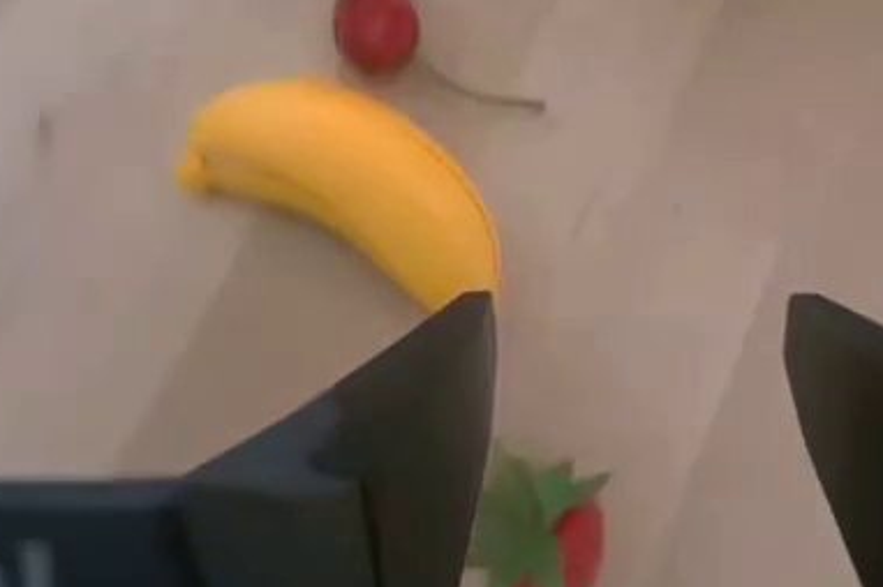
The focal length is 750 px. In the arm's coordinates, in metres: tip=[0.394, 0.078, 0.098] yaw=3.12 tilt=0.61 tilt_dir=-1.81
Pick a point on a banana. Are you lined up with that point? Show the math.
Banana: pixel (303, 146)
Where the gripper would land, going straight down: (537, 362)
Gap right in the image ≈ -0.061 m
Gap up in the image ≈ 0.049 m
Image right, in the arm's axes = (cos(yaw), sin(yaw)) = (cos(3.12), sin(3.12)) = (-1.000, 0.022)
Image up, in the arm's axes = (-sin(yaw), cos(yaw)) = (-0.022, -1.000)
Move = gap right × image right + gap up × image up = -0.061 × (-1.000, 0.022) + 0.049 × (-0.022, -1.000) = (0.060, -0.050) m
Target = tip + move = (0.394, 0.078) + (0.060, -0.050) = (0.454, 0.028) m
Distance to move = √(0.060² + (-0.050)²) = 0.078 m
Lined up (within 0.02 m)? 0.078 ≥ 0.02, so no
